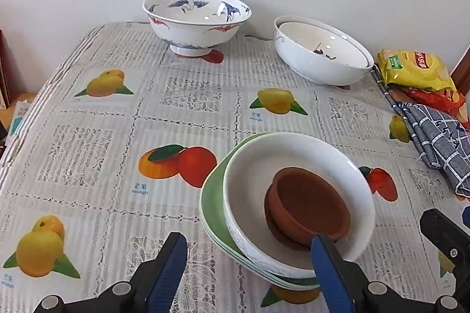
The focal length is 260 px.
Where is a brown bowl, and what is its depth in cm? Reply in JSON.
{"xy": [305, 203], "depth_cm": 20.2}
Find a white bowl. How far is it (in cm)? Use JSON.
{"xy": [355, 212], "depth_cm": 20.4}
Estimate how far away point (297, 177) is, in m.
0.210
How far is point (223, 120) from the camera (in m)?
0.316
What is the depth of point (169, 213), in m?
0.232
